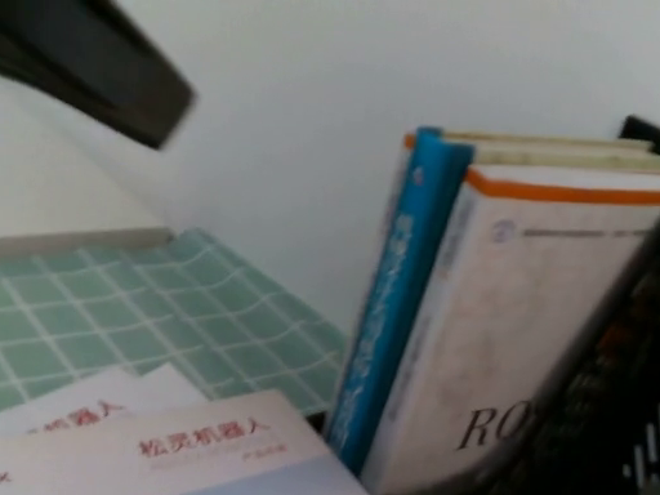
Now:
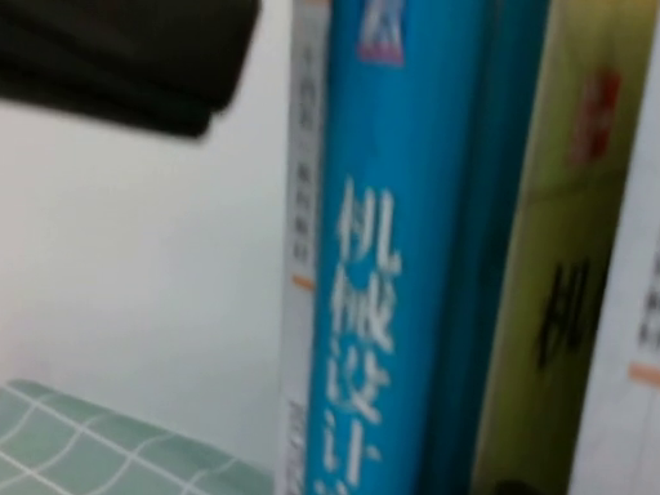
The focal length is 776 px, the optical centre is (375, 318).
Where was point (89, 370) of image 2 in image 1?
[247, 238]
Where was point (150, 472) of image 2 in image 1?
[271, 310]
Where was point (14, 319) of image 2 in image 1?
[209, 191]
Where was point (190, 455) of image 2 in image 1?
[296, 308]
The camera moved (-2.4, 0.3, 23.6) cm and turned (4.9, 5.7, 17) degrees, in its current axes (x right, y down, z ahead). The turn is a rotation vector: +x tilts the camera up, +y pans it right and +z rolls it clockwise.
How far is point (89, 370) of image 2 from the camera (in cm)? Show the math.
Match in image 1: (247, 238)
Lens distortion: small
With the camera's turn undone = (247, 238) rotated by (-4.9, -5.7, -17) degrees = (159, 356)
Disparity in x = 159 − 89 = 70 px
Pixels from centre = 159 − 375 = -216 px
Depth = (focal length × move right − pixels from centre × move ahead) ÷ disparity = (776 × (-2.4) − (-216) × 23.6) ÷ 70 = (-1862.4 − (-5097.6)) ÷ 70 = 3235.2 ÷ 70 = 46.2 cm
